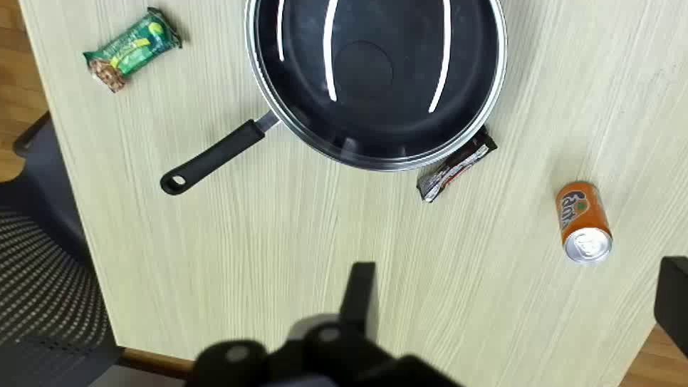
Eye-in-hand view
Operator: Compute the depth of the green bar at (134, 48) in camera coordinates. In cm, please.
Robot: Depth: 62 centimeters.
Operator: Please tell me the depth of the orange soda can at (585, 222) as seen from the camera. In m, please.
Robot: Maybe 0.60 meters.
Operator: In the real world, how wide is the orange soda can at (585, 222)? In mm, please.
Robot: My estimate is 55 millimeters.
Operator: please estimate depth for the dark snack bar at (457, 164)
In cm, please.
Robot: Around 66 centimeters.
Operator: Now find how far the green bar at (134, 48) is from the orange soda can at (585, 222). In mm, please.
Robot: Best guess: 571 millimeters.
